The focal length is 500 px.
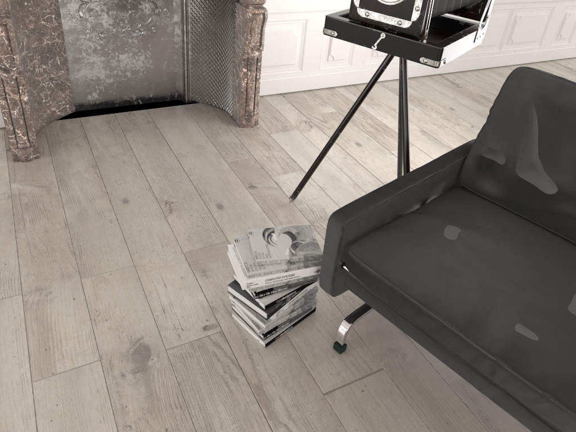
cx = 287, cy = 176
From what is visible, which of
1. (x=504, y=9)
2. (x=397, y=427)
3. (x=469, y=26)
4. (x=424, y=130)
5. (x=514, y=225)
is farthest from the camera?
(x=504, y=9)

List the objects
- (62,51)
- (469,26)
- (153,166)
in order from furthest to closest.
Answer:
(62,51) → (153,166) → (469,26)

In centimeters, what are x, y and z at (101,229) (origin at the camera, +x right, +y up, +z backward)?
(-87, -25, -232)

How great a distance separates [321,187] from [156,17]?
1580 mm

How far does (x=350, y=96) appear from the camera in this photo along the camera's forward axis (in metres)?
3.95

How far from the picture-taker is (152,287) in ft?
6.72

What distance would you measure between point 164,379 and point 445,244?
105 cm

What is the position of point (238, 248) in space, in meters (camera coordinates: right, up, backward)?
(-0.18, -0.26, -1.79)

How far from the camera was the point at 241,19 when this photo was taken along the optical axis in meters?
2.98

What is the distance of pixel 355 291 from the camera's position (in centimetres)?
161

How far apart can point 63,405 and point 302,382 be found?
782 millimetres

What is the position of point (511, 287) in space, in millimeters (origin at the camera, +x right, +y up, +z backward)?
(658, -329, -1468)

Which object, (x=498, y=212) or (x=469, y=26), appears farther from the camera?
(x=469, y=26)

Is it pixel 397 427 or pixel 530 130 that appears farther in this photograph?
pixel 530 130

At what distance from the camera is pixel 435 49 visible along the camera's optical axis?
1.80m

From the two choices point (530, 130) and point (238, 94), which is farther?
point (238, 94)

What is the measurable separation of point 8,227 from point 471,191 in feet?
6.70

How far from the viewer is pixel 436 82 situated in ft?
14.4

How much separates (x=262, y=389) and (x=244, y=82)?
198cm

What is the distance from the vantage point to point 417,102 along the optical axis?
3960 mm

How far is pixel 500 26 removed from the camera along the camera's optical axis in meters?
4.61

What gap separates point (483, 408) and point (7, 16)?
263 centimetres

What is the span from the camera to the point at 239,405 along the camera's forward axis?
164 centimetres
